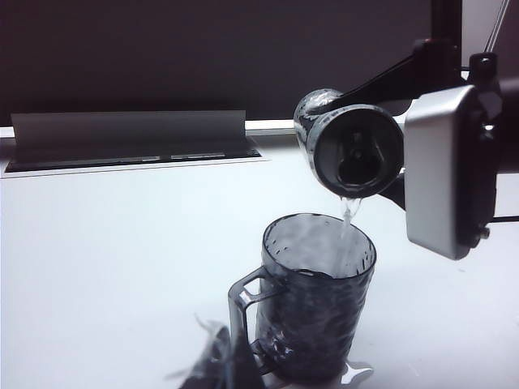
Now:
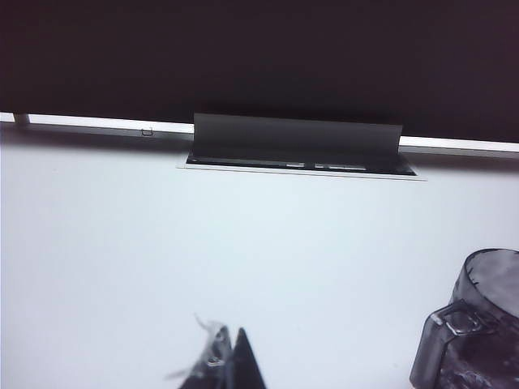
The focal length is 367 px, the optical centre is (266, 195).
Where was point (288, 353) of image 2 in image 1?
[116, 358]
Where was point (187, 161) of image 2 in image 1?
[7, 170]
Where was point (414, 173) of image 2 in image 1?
[260, 155]
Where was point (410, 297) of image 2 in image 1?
[247, 272]
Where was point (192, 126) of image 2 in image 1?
[12, 128]
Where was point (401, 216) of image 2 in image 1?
[244, 197]
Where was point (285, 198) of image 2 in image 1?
[126, 195]
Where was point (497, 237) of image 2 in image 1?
[327, 203]
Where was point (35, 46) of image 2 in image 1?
out of view
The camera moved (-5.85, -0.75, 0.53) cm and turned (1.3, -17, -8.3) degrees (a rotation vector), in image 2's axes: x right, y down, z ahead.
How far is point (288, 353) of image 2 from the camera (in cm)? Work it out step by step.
Match in image 1: (116, 358)
Lens distortion: small
With the camera's turn undone = (116, 358) rotated by (-1.3, 17, 8.3) degrees = (211, 340)
Disparity in x = 211 - 288 = -77 px
Pixels from centre = 211 - 266 = -55 px
Depth = (focal length * move right - pixels from centre * move ahead) / disparity = (367 * (-5.85) - (-55) * 0.53) / (-77) = (-2146.95 - (-29.15)) / (-77) = -2117.8 / (-77) = 27.5 cm
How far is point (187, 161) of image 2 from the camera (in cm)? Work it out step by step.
Match in image 1: (7, 170)
Lens distortion: small
With the camera's turn undone = (7, 170) rotated by (-1.3, 17, 8.3) degrees = (150, 157)
Disparity in x = 150 - 187 = -37 px
Pixels from centre = 150 - 266 = -116 px
Depth = (focal length * move right - pixels from centre * move ahead) / disparity = (367 * (-5.85) - (-116) * 0.53) / (-37) = (-2146.95 - (-61.48)) / (-37) = -2085.47 / (-37) = 56.4 cm
